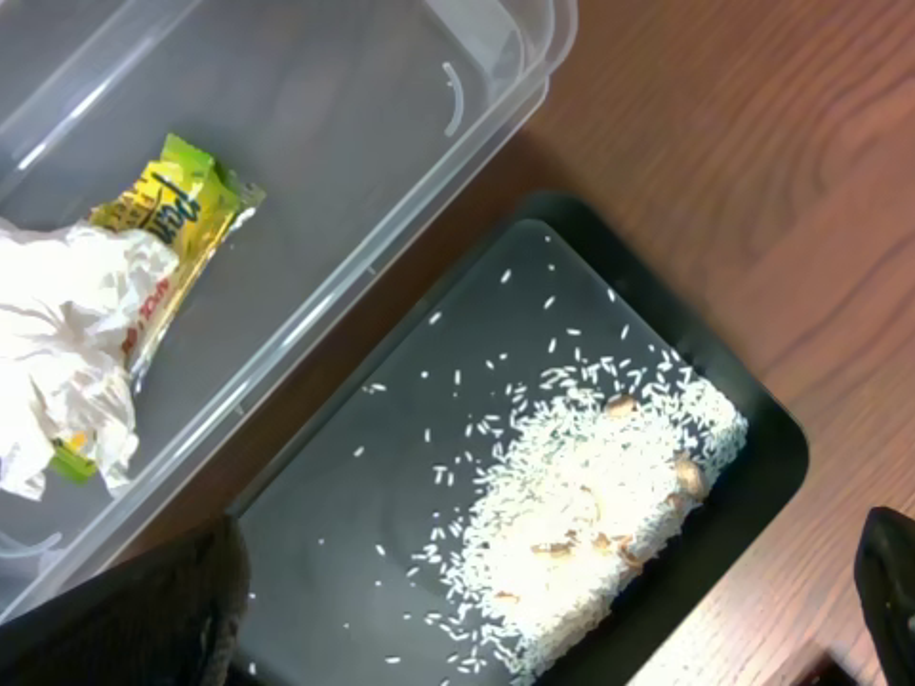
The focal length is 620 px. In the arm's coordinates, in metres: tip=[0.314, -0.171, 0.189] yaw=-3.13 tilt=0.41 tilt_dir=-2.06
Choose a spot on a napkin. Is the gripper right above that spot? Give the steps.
Napkin: at (31, 353)
Going straight down, the gripper lands at: (456, 385)
Offset right in the picture ≈ -0.151 m
Offset up in the picture ≈ 0.021 m
Picture right, in the arm's axes = (cos(yaw), sin(yaw)) = (cos(-3.13), sin(-3.13)) = (-1.000, -0.012)
Picture up, in the arm's axes = (-sin(yaw), cos(yaw)) = (0.012, -1.000)
Move = offset right * picture right + offset up * picture up = -0.151 * (-1.000, -0.012) + 0.021 * (0.012, -1.000) = (0.151, -0.019) m
Goal = tip + move = (0.314, -0.171) + (0.151, -0.019) = (0.465, -0.190) m
Distance to move = sqrt(0.151^2 + (-0.019)^2) = 0.152 m
Lined up (within 0.02 m)? 0.152 >= 0.02, so no
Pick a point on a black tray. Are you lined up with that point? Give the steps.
Black tray: at (374, 479)
Going straight down, the gripper lands at: (456, 385)
Offset right in the picture ≈ -0.038 m
Offset up in the picture ≈ -0.044 m
Picture right, in the arm's axes = (cos(yaw), sin(yaw)) = (cos(-3.13), sin(-3.13)) = (-1.000, -0.012)
Picture up, in the arm's axes = (-sin(yaw), cos(yaw)) = (0.012, -1.000)
Move = offset right * picture right + offset up * picture up = -0.038 * (-1.000, -0.012) + (-0.044) * (0.012, -1.000) = (0.037, 0.044) m
Goal = tip + move = (0.314, -0.171) + (0.037, 0.044) = (0.351, -0.127) m
Distance to move = sqrt(0.037^2 + 0.044^2) = 0.057 m
Lined up (within 0.02 m)? 0.057 >= 0.02, so no
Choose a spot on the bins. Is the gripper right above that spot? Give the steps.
Bins: at (546, 658)
Going straight down, the gripper lands at: (456, 385)
Offset right in the picture ≈ 0.045 m
Offset up in the picture ≈ -0.144 m
Picture right, in the arm's axes = (cos(yaw), sin(yaw)) = (cos(-3.13), sin(-3.13)) = (-1.000, -0.012)
Picture up, in the arm's axes = (-sin(yaw), cos(yaw)) = (0.012, -1.000)
Move = offset right * picture right + offset up * picture up = 0.045 * (-1.000, -0.012) + (-0.144) * (0.012, -1.000) = (-0.047, 0.143) m
Goal = tip + move = (0.314, -0.171) + (-0.047, 0.143) = (0.267, -0.028) m
Distance to move = sqrt((-0.047)^2 + 0.143^2) = 0.151 m
Lined up (within 0.02 m)? 0.151 >= 0.02, so no
